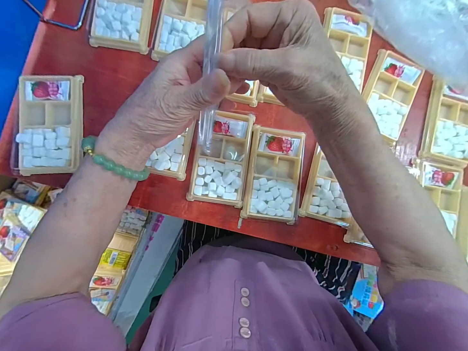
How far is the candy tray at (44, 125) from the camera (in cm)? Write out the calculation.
Edges: (48, 75), (48, 174)
Real size: about 13.4 cm
Size in the image = 174 - 75 = 99 px
Focal length: about 200 px
Distance = focal length * real size / size in the image = 200 * 13.4 / 99 = 27.1 cm
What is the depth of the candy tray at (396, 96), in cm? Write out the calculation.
Edges: (412, 61), (383, 135)
Real size: about 12.4 cm
Size in the image = sqrt((412 - 383)^2 + (135 - 61)^2) = 79 px
Distance = focal length * real size / size in the image = 200 * 12.4 / 79 = 31.4 cm
